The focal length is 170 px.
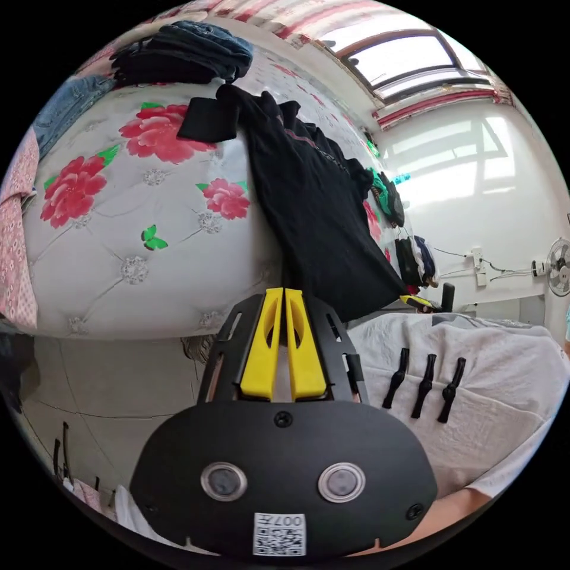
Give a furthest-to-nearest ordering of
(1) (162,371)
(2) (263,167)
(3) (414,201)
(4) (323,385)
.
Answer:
(3) (414,201), (1) (162,371), (2) (263,167), (4) (323,385)

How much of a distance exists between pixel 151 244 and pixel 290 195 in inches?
9.98

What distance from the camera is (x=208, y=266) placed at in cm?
20.7

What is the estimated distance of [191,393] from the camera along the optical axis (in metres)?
0.782

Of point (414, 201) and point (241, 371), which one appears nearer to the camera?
point (241, 371)

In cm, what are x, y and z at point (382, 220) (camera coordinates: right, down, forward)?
(52.9, -37.9, 78.3)

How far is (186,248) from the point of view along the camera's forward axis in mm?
189

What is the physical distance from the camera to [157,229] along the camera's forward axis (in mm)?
167

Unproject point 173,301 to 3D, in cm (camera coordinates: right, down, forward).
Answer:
(-13.8, 1.4, 17.6)

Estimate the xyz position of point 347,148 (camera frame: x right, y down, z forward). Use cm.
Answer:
(34.8, -80.0, 70.9)

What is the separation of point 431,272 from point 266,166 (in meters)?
0.923

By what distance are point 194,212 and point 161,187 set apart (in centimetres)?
6.7

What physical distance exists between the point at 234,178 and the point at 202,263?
0.548ft

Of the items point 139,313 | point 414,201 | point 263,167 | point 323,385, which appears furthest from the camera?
point 414,201

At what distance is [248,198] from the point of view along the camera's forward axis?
0.261m

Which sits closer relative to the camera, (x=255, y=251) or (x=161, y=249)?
(x=161, y=249)

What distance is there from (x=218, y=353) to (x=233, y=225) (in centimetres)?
21.5

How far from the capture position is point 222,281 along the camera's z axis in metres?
0.219

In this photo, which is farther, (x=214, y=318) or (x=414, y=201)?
(x=414, y=201)

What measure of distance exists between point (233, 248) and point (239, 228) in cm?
3.6

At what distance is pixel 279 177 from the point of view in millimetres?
288

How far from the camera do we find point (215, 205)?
22.2 centimetres

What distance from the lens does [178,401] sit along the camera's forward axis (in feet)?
2.369
